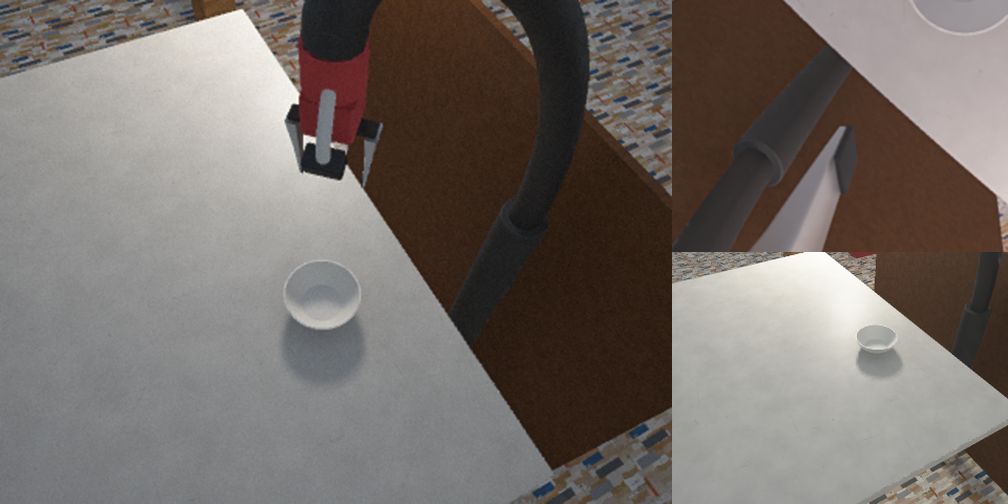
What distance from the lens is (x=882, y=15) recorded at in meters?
0.429

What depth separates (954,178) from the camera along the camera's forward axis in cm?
120.0

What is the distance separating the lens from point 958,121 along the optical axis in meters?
0.472

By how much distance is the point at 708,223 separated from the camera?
16.50 inches

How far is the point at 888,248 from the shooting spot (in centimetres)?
80.2

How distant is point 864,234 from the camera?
2.586ft

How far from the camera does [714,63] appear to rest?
2.629 ft

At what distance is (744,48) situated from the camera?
2.960ft
